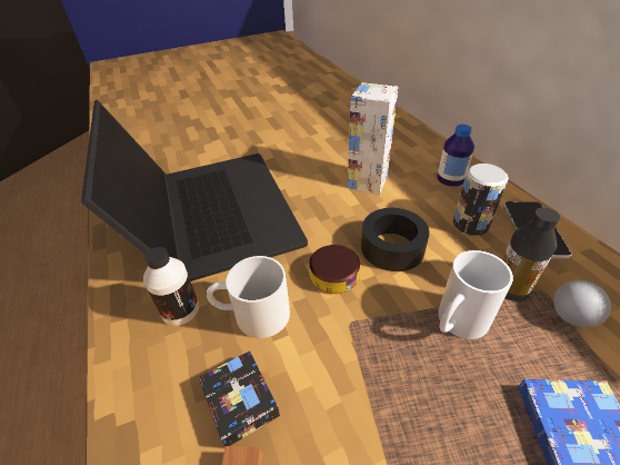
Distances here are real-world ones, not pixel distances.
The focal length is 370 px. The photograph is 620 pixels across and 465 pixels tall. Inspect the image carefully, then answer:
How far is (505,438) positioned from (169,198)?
709mm

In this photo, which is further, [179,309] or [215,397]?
[179,309]

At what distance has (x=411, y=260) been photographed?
2.083 ft

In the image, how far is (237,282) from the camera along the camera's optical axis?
0.568 metres

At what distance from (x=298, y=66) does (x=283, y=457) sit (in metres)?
1.304

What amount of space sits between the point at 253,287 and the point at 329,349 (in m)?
0.155

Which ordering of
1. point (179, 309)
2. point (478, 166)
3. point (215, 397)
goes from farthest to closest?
point (478, 166) → point (179, 309) → point (215, 397)

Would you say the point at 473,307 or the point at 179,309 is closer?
the point at 473,307

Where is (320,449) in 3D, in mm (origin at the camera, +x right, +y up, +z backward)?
(12, -257, -453)

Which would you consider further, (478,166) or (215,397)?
(478,166)

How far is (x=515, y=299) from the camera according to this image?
0.593 m

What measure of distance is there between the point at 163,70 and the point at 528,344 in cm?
146.6

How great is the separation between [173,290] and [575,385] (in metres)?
0.537

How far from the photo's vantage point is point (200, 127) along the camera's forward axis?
3.489 ft

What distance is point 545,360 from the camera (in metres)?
0.523

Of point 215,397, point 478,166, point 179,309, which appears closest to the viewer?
point 215,397

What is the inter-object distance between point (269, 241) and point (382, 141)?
0.953ft

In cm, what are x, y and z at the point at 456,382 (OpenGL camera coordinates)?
(19.3, -19.8, -50.6)

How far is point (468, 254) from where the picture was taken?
530mm

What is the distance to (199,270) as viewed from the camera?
649 mm

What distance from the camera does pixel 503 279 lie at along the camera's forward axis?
51.7cm

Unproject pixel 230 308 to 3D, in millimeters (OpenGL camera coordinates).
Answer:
(-122, -116, -576)

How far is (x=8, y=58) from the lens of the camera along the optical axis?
2157 mm
